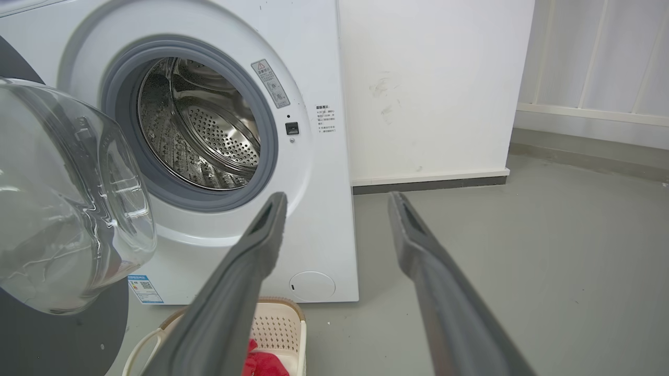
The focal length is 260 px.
Range to pixel 611,25? Answer: 95.1 centimeters
Find the depth of pixel 484,177. Answer: 112.0 centimeters
Range to pixel 215,206? Answer: 55.9 centimeters
distance from camera to pixel 200,255? Answer: 60.7 centimeters
I want to know how far pixel 136,106 is from the camera. Answer: 52.7 centimeters
Estimate how far from the lens pixel 271,164 is. Answer: 50.8 centimeters
Tell me the distance from the viewpoint to pixel 254,187. Answer: 53.2 centimeters
Estimate how far pixel 611,25 lies from pixel 484,177 in the physical scene. Answer: 77.6 centimeters
